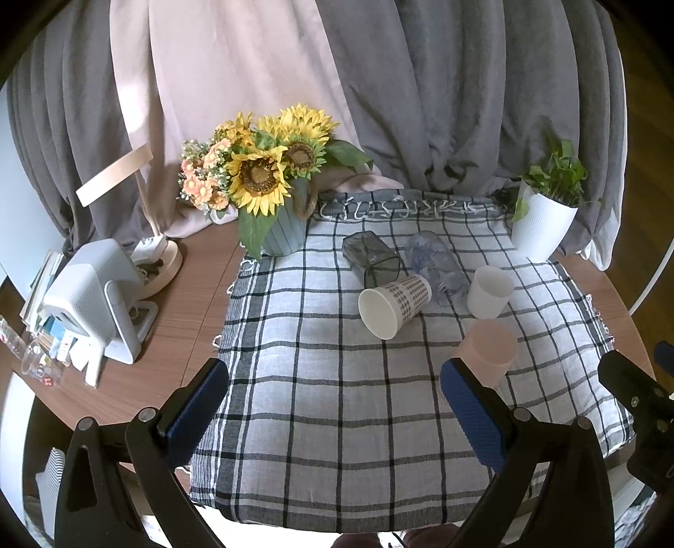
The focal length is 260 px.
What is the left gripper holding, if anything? Nothing, it's empty
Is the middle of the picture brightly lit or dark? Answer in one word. Bright
Taking depth into account, what's the distance between point x=432, y=325 and the patterned paper cup at x=394, y=304? Measure in centimeters. Reply in plain English. ~9.0 centimeters
Tell me how far it is between the white plant pot at x=541, y=228 and the white cup at x=489, y=291. Measure in centimeters. Reply in plain English. Roughly 23.1 centimeters in a straight line.
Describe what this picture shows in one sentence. Several cups and glasses sit on a black and white checked cloth over a wooden table, with sunflowers, a potted plant and a lamp around them, curtains behind and dark robot grippers in front.
